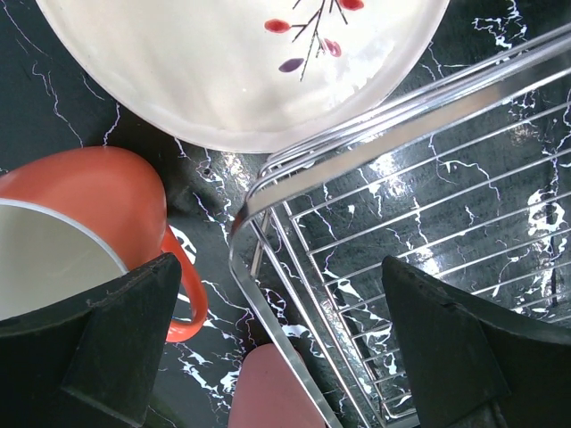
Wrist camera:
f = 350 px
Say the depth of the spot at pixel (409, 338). It's 11.8 cm away.
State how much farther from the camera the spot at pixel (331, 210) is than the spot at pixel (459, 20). I'd say 5.1 cm.
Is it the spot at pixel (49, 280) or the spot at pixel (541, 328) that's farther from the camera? That's the spot at pixel (49, 280).
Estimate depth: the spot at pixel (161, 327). Roughly 12.5 cm.
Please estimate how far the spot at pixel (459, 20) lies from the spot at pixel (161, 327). 21.9 cm
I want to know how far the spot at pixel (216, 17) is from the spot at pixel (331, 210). Estimated: 13.7 cm.
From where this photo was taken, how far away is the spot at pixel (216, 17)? Somewhere near 18.0 cm.
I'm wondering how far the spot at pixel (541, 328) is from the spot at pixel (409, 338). Around 4.8 cm, point to point.
